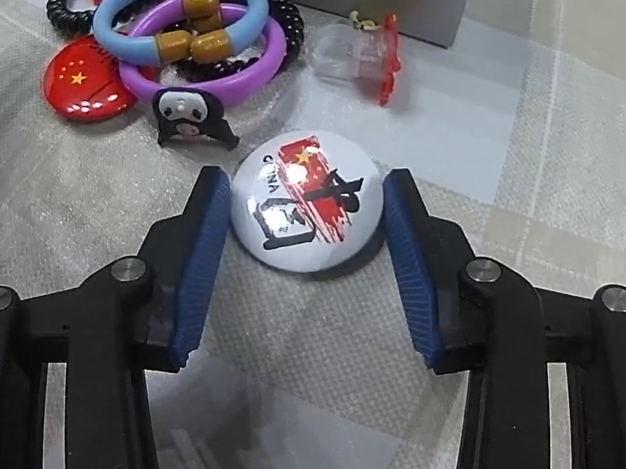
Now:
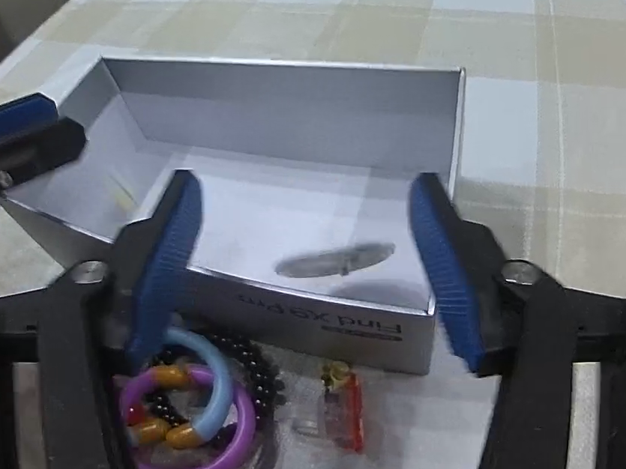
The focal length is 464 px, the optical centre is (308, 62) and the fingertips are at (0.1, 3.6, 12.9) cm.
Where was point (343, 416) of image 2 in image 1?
[376, 55]
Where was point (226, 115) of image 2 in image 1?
out of view
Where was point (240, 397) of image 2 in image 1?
[272, 23]
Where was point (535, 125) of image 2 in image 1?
out of view
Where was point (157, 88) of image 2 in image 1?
out of view
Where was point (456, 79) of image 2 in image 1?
out of view
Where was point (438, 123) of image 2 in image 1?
out of view
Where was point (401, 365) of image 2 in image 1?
[424, 34]
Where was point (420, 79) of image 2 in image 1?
out of view
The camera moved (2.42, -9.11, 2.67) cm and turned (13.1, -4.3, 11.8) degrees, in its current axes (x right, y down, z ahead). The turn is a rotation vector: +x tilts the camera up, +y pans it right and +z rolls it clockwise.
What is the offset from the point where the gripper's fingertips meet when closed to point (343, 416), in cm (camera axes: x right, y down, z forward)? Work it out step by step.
In image 1: (376, 55)
Lens distortion: too large to triangulate
Depth by eye: about 11.8 cm
Right of the camera: about 1.1 cm
Down from the camera: about 11.6 cm
From the fingertips = (right, down, depth) - fingertips = (1.1, 11.6, 11.8) - (0.1, 3.6, 12.9) = (1.0, 8.0, -1.1) cm
Is that point where the fingertips would close? no
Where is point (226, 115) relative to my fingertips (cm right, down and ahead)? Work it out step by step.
In image 1: out of view, so can't triangulate
Depth by eye: about 22.4 cm
Right of the camera = (x - centre x) * depth / focal length = (226 - 308) * 22.4 / 464 = -4.0 cm
Down from the camera = (y - centre y) * depth / focal length = (115 - 62) * 22.4 / 464 = 2.6 cm
From the fingertips = (right, down, depth) - fingertips = (-4.0, 2.6, 22.4) - (0.1, 3.6, 12.9) = (-4.1, -1.0, 9.5) cm
Is that point where the fingertips would close? no
